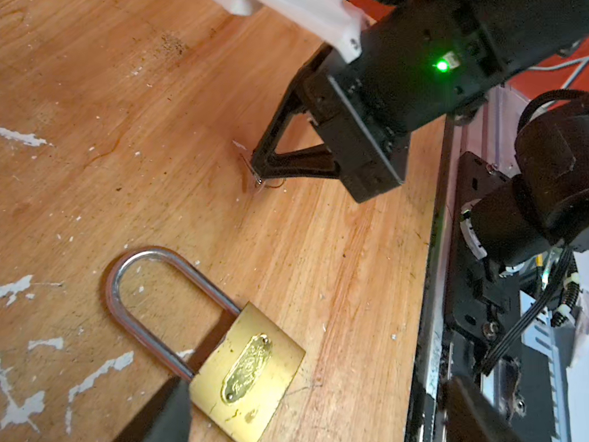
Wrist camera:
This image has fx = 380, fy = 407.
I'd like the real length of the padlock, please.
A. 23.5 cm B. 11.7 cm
B
